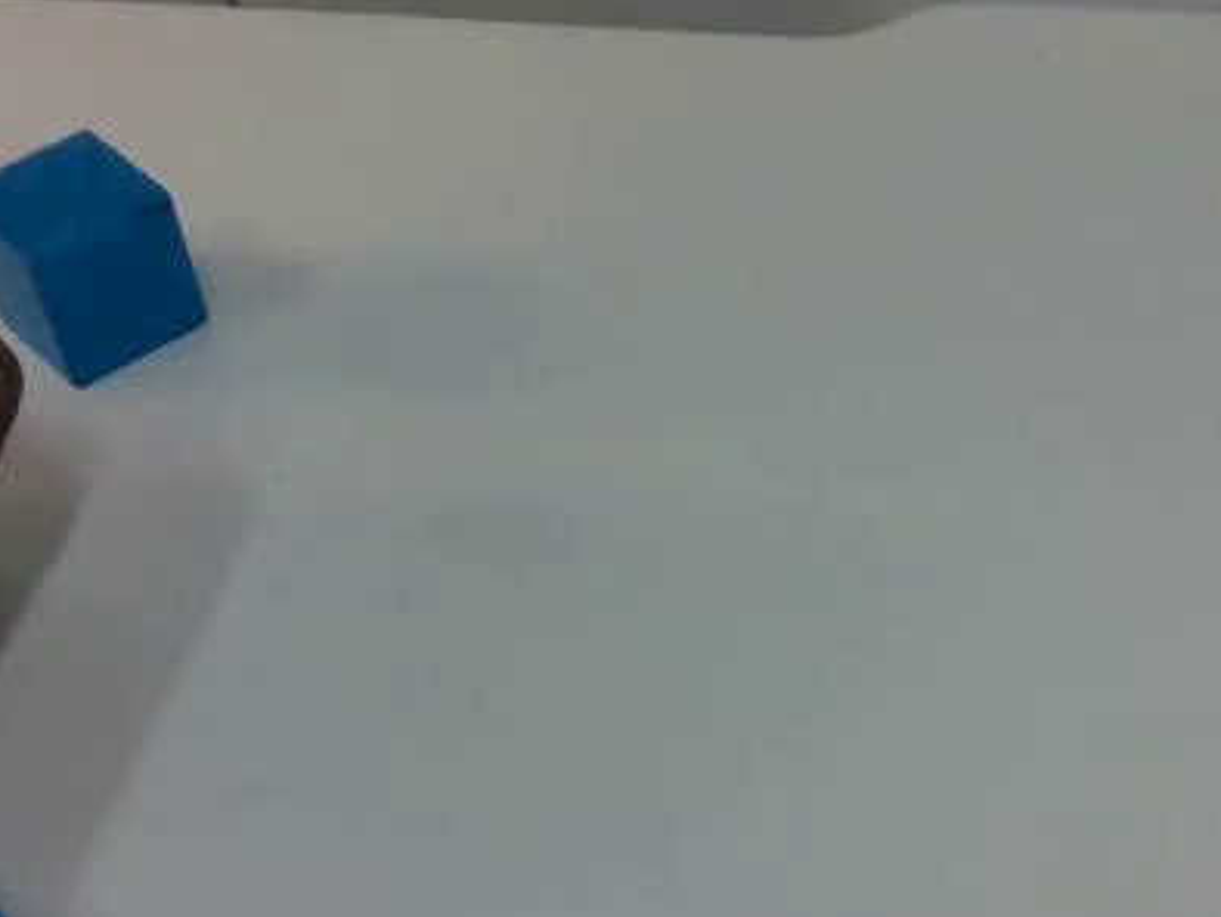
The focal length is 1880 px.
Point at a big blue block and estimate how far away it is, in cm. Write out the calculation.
Position in the image: (79, 246)
Endpoints: (36, 154), (133, 358)
Size in the image = sqrt((133 - 36)^2 + (358 - 154)^2) = 226 px
True size: about 6.8 cm
Depth = focal length * true size / size in the image = 1880 * 6.8 / 226 = 56.6 cm
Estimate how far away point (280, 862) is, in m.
0.48
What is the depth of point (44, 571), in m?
0.55
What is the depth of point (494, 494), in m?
0.57
